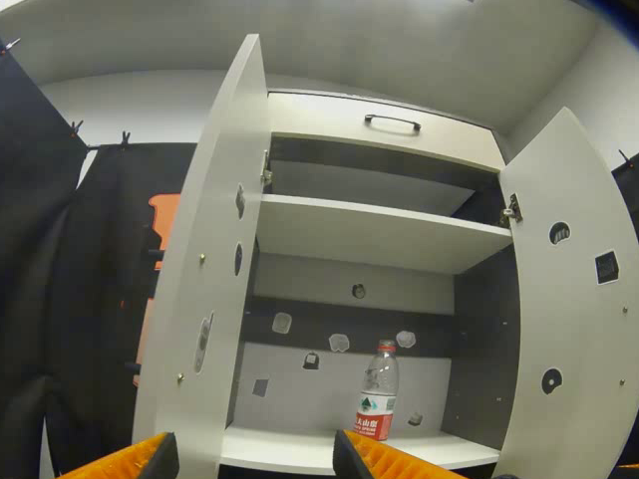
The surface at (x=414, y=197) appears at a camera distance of 0.745 m.
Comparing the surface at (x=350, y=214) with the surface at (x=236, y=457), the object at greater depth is the surface at (x=350, y=214).
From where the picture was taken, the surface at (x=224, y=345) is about 0.311 m away.
